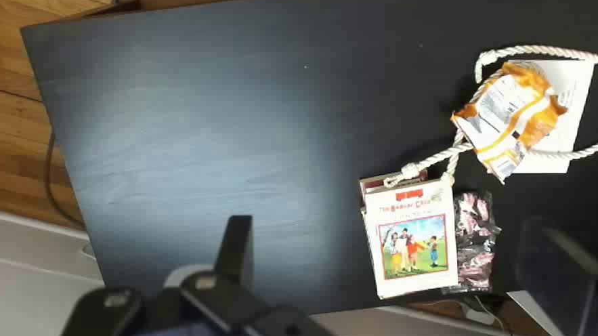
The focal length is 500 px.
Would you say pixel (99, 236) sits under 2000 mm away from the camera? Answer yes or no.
Yes.
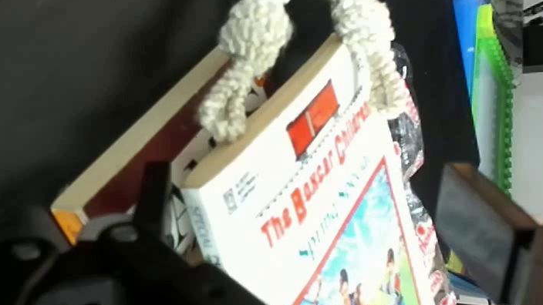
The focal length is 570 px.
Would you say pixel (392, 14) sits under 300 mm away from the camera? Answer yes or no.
No.
